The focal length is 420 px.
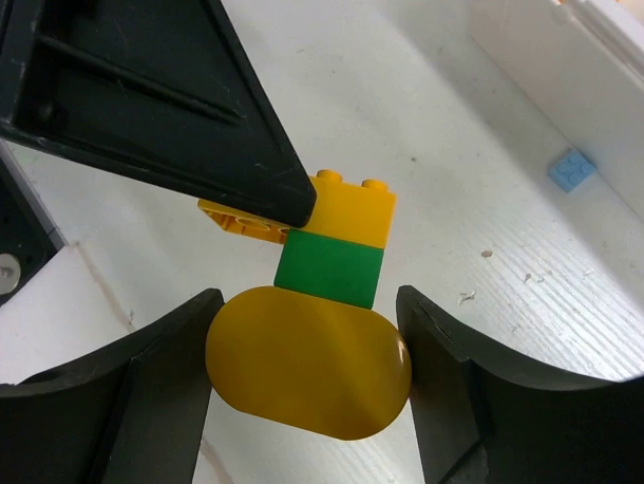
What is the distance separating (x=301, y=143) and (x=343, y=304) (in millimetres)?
171

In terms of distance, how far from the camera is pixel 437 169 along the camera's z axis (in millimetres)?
248

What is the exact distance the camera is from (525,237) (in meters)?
0.230

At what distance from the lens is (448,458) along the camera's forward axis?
0.292 ft

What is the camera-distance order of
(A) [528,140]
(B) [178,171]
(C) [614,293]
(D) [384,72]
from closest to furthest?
(B) [178,171] → (C) [614,293] → (A) [528,140] → (D) [384,72]

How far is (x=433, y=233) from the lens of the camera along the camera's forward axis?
242 mm

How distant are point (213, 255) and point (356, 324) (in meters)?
0.170

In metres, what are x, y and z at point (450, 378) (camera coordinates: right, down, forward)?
(0.027, 0.029, 0.086)

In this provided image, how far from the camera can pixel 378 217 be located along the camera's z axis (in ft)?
0.435

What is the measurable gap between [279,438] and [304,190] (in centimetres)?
17.7

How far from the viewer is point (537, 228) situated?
0.753 ft

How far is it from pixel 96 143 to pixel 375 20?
22.6cm

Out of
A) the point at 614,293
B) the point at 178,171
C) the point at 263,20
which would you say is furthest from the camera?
the point at 263,20

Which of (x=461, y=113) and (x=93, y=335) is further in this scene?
(x=93, y=335)

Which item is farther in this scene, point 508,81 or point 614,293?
point 508,81

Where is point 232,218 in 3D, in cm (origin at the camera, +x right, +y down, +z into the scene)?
(-3.1, -0.8, 14.7)

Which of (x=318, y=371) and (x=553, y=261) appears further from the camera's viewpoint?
(x=553, y=261)

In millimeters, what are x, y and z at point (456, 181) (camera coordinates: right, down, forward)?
(79, -36, 244)

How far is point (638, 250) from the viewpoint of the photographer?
216 mm

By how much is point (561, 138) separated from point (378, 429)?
201 mm

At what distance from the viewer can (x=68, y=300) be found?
11.42 inches

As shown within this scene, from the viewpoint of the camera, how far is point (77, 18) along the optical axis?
0.100 metres

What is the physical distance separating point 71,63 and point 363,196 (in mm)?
86
